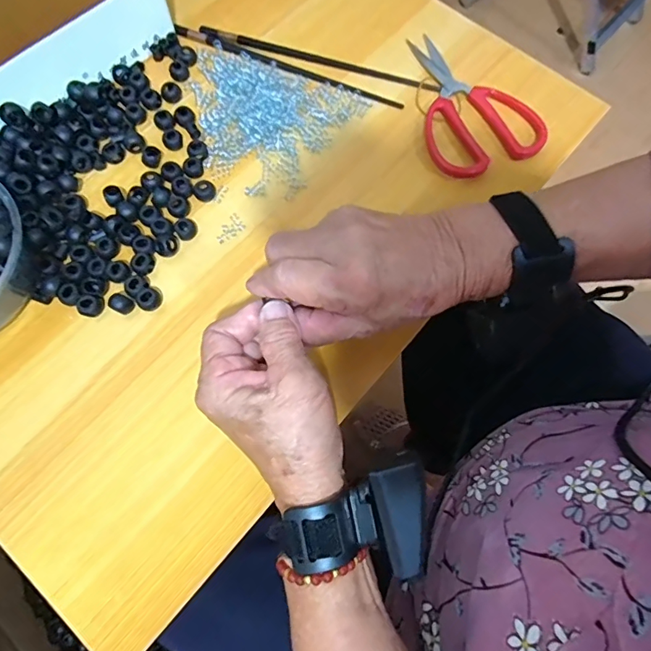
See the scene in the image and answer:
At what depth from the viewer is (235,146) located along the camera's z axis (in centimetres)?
39.9

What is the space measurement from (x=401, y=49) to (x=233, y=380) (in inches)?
14.86

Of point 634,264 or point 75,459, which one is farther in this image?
point 75,459

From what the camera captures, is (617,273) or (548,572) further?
(617,273)

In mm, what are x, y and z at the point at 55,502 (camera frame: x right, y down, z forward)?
(-185, 121, 312)

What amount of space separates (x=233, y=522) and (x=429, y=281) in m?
0.209

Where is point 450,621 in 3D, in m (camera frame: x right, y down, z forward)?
(0.087, 0.206, 0.316)

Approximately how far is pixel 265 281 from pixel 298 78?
252 mm

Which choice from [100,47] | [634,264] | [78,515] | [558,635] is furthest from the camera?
[100,47]

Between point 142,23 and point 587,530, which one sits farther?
point 142,23

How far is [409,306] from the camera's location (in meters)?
0.269

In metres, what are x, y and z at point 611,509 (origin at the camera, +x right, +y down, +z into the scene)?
(0.157, 0.101, 0.249)

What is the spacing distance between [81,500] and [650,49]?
5.148ft

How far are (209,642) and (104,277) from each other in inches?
11.90

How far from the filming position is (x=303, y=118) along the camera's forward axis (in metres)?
0.410

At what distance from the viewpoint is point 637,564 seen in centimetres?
22.4

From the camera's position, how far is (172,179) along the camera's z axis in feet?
1.261

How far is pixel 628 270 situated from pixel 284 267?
0.692ft

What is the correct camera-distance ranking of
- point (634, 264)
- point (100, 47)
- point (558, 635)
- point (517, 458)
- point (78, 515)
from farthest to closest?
point (100, 47) > point (517, 458) > point (78, 515) > point (634, 264) > point (558, 635)

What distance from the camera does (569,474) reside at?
285mm

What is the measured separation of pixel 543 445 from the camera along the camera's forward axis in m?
0.351

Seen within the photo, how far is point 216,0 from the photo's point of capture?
0.475m

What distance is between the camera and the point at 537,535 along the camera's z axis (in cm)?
27.0
